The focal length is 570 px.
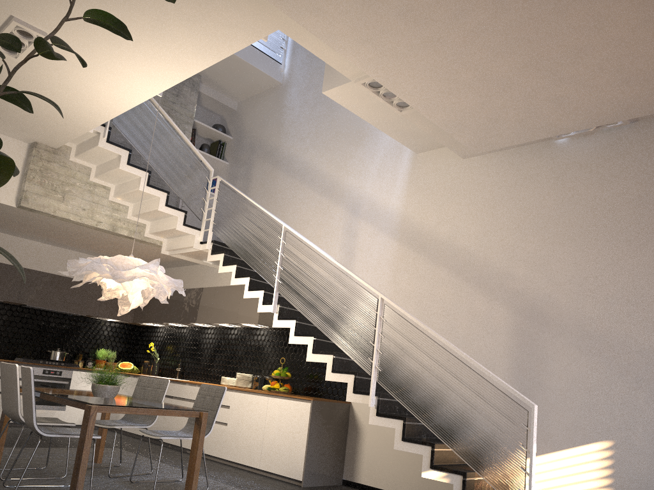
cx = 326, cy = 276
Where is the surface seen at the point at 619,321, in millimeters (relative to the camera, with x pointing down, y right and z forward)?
(373, 2381, 4598)

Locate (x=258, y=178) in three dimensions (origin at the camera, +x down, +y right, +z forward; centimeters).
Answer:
(-146, -103, 852)

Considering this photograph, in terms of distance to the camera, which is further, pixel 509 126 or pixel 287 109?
pixel 287 109

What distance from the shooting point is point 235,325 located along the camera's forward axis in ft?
25.4

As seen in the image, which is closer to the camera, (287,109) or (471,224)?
(471,224)

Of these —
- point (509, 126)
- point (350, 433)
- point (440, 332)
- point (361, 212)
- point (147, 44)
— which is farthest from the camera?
point (361, 212)

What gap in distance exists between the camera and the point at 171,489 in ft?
16.0

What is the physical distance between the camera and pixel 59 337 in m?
8.93

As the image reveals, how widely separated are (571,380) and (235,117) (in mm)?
6778

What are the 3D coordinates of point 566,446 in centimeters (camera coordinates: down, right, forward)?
(141, 198, 467)

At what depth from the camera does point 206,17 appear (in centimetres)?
412

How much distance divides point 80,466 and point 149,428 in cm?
416

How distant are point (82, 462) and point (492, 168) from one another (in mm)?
4526

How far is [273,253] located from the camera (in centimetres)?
635

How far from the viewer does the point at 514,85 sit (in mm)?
4304

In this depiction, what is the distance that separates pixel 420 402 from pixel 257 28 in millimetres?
3165

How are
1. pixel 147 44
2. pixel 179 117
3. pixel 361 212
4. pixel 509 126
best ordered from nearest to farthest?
pixel 147 44, pixel 509 126, pixel 361 212, pixel 179 117

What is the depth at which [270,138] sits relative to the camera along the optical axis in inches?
336

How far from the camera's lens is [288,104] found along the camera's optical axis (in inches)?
330

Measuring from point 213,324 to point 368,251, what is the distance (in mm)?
2652

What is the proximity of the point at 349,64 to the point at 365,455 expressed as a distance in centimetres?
393

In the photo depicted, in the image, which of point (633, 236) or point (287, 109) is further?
point (287, 109)

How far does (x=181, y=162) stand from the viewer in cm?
731
